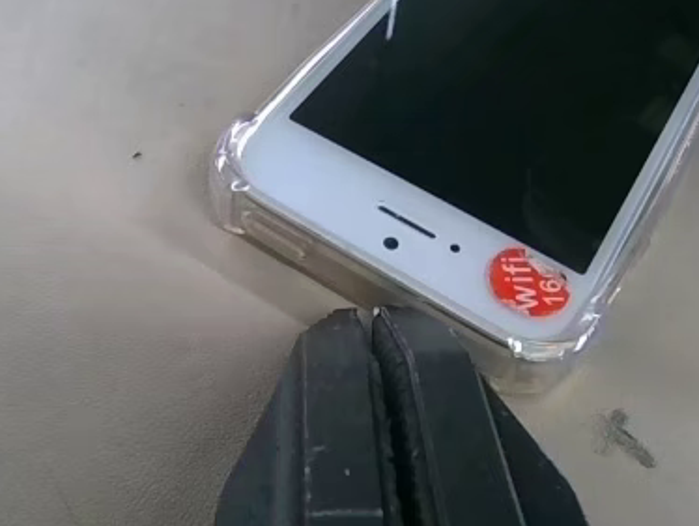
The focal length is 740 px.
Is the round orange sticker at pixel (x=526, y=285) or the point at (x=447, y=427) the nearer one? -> Pretty sure it's the point at (x=447, y=427).
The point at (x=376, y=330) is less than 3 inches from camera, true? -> No.
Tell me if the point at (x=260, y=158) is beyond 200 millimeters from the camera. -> No.
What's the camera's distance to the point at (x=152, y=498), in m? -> About 0.093 meters.
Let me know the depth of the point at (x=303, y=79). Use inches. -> 4.7 inches or so.
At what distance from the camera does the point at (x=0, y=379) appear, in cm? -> 10.1 centimeters.
